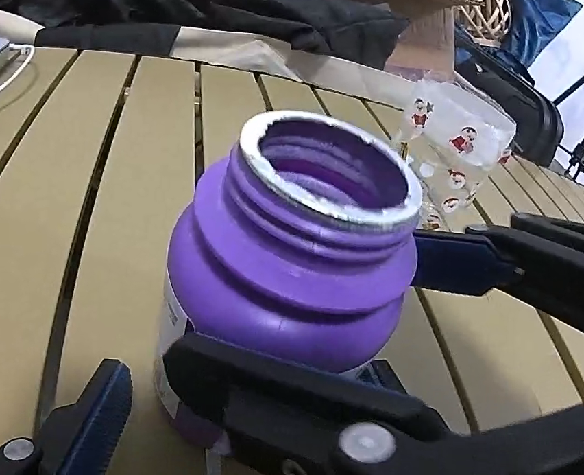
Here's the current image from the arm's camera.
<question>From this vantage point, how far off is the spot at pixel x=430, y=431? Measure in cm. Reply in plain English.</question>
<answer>The spot at pixel x=430, y=431 lies at roughly 5.5 centimeters from the camera.</answer>
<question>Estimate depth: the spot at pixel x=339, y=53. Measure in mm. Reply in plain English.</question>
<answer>The range from the camera to the spot at pixel x=339, y=53 is 433 millimeters.</answer>
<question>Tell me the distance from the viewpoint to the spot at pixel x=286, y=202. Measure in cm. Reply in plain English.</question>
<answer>The camera is separated from the spot at pixel x=286, y=202 by 7.6 centimeters.</answer>
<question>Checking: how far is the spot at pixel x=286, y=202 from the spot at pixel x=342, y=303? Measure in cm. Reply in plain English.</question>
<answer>The distance of the spot at pixel x=286, y=202 from the spot at pixel x=342, y=303 is about 2.3 centimeters.</answer>
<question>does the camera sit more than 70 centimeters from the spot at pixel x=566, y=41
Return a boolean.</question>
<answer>true</answer>
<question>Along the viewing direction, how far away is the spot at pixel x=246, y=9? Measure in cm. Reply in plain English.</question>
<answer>The spot at pixel x=246, y=9 has a depth from the camera of 41.3 centimeters.</answer>
